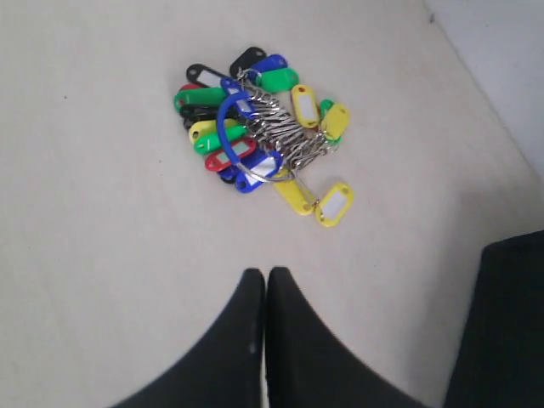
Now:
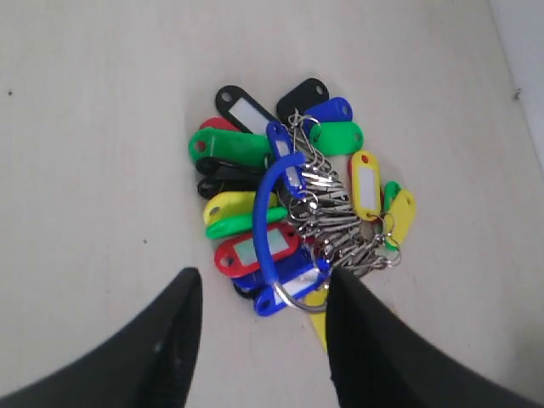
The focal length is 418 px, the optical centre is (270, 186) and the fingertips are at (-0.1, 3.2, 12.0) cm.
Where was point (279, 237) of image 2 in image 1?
[243, 145]
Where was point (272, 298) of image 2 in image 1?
[245, 179]
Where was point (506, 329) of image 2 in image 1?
[447, 185]
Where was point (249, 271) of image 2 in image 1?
[227, 165]
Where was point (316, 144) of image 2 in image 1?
[262, 87]
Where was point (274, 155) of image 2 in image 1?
[228, 96]
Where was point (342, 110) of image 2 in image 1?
[278, 62]
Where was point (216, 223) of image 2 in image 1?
[198, 141]
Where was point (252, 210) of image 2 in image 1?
[217, 127]
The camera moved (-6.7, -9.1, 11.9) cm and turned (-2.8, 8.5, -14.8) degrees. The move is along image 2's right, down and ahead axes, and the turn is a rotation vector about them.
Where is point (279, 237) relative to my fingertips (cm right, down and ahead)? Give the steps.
Same point in image 1: (243, 145)
Lens distortion: small
With the camera's turn undone = (243, 145) rotated by (2.8, -8.5, 14.8) degrees = (194, 110)
Shift in y = 110 - 237 = -127 px
Pixels from centre = 110 - 186 = -76 px
Depth = (focal length * move down - pixels from centre * move ahead) / shift = (418 * (-9.1) - (-76) * 11.9) / (-127) = (-3803.8 - (-904.4)) / (-127) = -2899.4 / (-127) = 22.8 cm
Right of the camera = (x - centre x) * depth / focal length = (279 - 270) * 22.8 / 418 = 0.5 cm
Down from the camera = (y - centre y) * depth / focal length = (237 - 186) * 22.8 / 418 = 2.8 cm
Offset = (right, down, depth) - fingertips = (0.5, 2.8, 22.8) - (-0.1, 3.2, 12.0) = (0.6, -0.4, 10.8) cm
Between the fingers? no
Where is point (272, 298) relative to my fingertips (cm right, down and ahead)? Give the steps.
Same point in image 1: (245, 179)
Lens distortion: small
With the camera's turn undone = (245, 179) rotated by (2.8, -8.5, 14.8) degrees = (188, 144)
Shift in y = 144 - 298 = -154 px
Pixels from centre = 144 - 186 = -42 px
Depth = (focal length * move down - pixels from centre * move ahead) / shift = (418 * (-9.1) - (-42) * 11.9) / (-154) = (-3803.8 - (-499.8)) / (-154) = -3304 / (-154) = 21.5 cm
Right of the camera = (x - centre x) * depth / focal length = (272 - 270) * 21.5 / 418 = 0.1 cm
Down from the camera = (y - centre y) * depth / focal length = (298 - 186) * 21.5 / 418 = 5.8 cm
Offset = (right, down, depth) - fingertips = (0.1, 5.8, 21.5) - (-0.1, 3.2, 12.0) = (0.2, 2.6, 9.5) cm
Between the fingers? no
